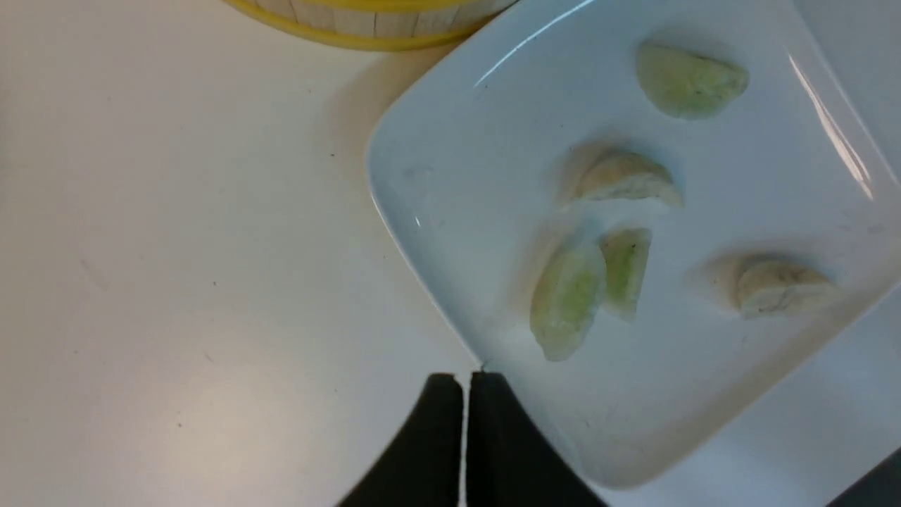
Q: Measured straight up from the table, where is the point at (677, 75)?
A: 20 millimetres
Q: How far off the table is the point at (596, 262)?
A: 19 millimetres
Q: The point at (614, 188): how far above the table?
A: 23 millimetres
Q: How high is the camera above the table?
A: 319 millimetres
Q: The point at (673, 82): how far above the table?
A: 17 millimetres
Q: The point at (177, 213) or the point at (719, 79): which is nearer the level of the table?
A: the point at (177, 213)
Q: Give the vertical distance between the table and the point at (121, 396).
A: 0 millimetres
